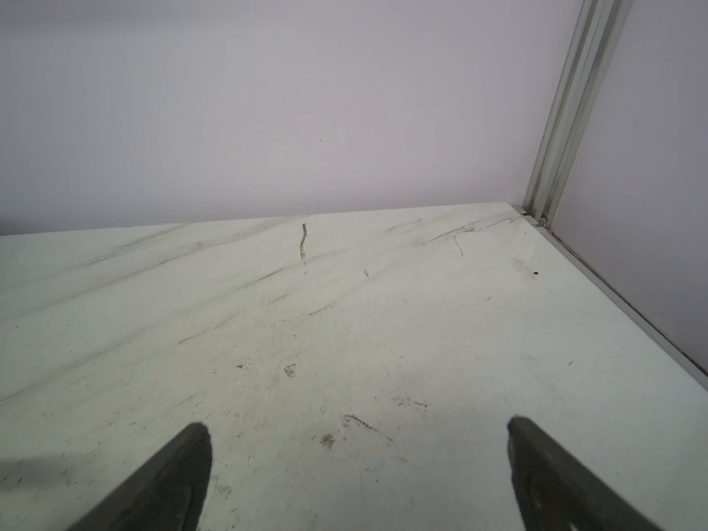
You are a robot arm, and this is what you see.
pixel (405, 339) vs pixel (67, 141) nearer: Pixel (405, 339).
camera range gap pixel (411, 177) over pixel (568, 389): 0.20 m.
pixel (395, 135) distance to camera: 0.38 m.
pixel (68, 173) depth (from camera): 0.37 m.
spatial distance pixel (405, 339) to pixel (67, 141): 0.42 m.
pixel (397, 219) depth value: 0.39 m.
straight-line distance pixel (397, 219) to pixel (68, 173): 0.40 m.
